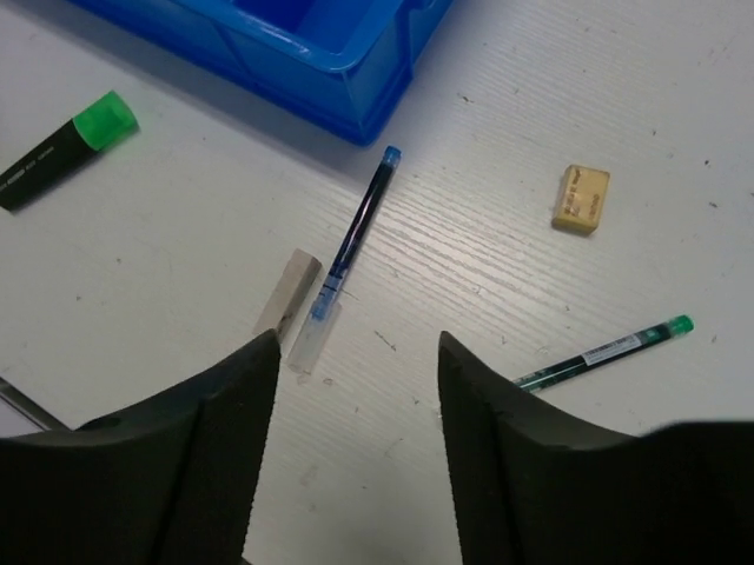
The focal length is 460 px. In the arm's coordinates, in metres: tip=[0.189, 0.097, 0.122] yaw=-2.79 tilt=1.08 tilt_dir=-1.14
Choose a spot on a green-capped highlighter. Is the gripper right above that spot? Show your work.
Green-capped highlighter: at (106, 123)
Going straight down, the gripper lands at: (393, 355)
Offset right in the picture ≈ -0.184 m
Offset up in the picture ≈ 0.146 m
Picture right, in the arm's axes = (cos(yaw), sin(yaw)) = (cos(-2.79), sin(-2.79)) = (-0.939, -0.344)
Picture up, in the arm's axes = (-sin(yaw), cos(yaw)) = (0.344, -0.939)
Move = offset right × picture right + offset up × picture up = -0.184 × (-0.939, -0.344) + 0.146 × (0.344, -0.939) = (0.223, -0.074) m
New position = tip + move = (0.189, 0.097) + (0.223, -0.074) = (0.412, 0.023) m
Distance to move = √(0.223² + (-0.074)²) = 0.235 m
Lined up (within 0.02 m)? 0.235 ≥ 0.02, so no
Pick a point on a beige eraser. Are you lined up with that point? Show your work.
Beige eraser: at (584, 185)
Going straight down, the gripper lands at: (393, 355)
Offset right in the picture ≈ 0.106 m
Offset up in the picture ≈ 0.092 m
Picture right, in the arm's axes = (cos(yaw), sin(yaw)) = (cos(-2.79), sin(-2.79)) = (-0.939, -0.344)
Picture up, in the arm's axes = (-sin(yaw), cos(yaw)) = (0.344, -0.939)
Move = offset right × picture right + offset up × picture up = 0.106 × (-0.939, -0.344) + 0.092 × (0.344, -0.939) = (-0.068, -0.123) m
New position = tip + move = (0.189, 0.097) + (-0.068, -0.123) = (0.121, -0.026) m
Distance to move = √((-0.068)² + (-0.123)²) = 0.141 m
Lined up (within 0.02 m)? 0.141 ≥ 0.02, so no
